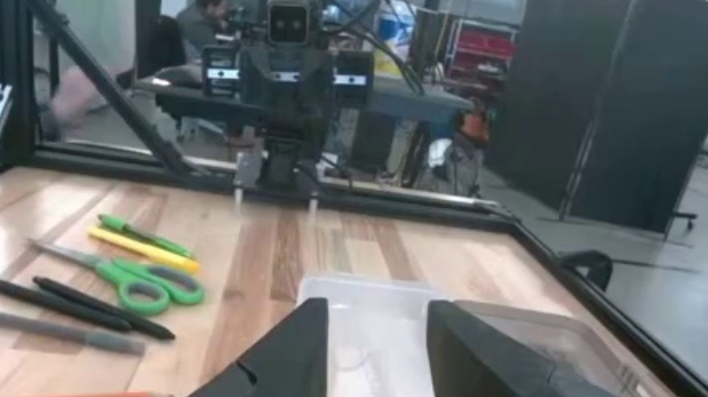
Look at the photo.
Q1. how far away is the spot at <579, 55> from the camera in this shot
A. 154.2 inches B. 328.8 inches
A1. A. 154.2 inches

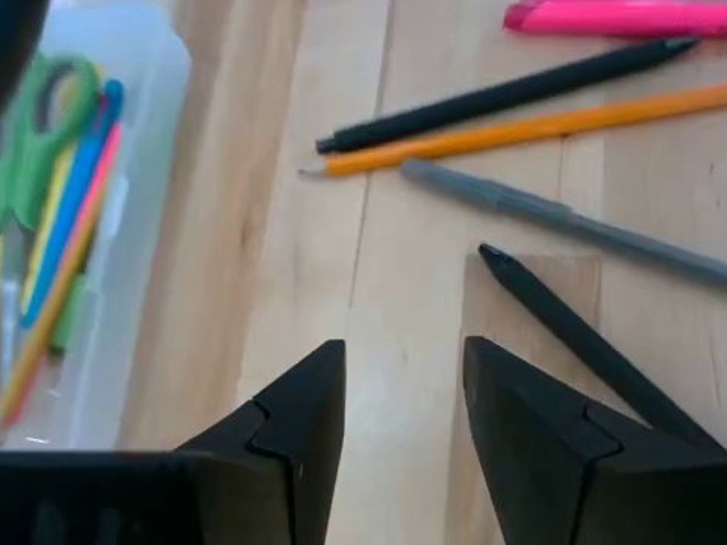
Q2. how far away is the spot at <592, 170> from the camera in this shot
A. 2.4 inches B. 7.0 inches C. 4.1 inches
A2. B. 7.0 inches

